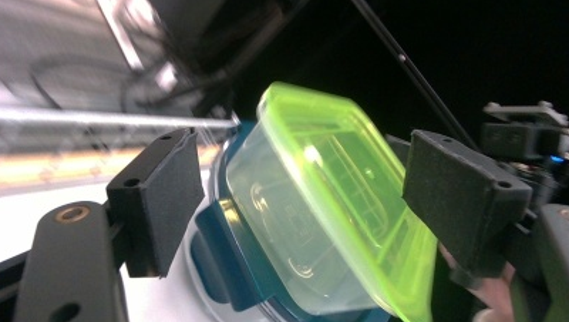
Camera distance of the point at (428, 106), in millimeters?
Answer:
1198 millimeters
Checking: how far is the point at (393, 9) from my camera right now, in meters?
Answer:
1.189 meters
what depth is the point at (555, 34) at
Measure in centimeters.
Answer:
97.8 centimeters
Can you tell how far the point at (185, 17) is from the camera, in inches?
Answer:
62.5 inches
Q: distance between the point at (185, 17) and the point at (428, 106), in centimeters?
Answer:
126.1 centimeters
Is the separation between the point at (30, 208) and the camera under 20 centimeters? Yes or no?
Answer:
no
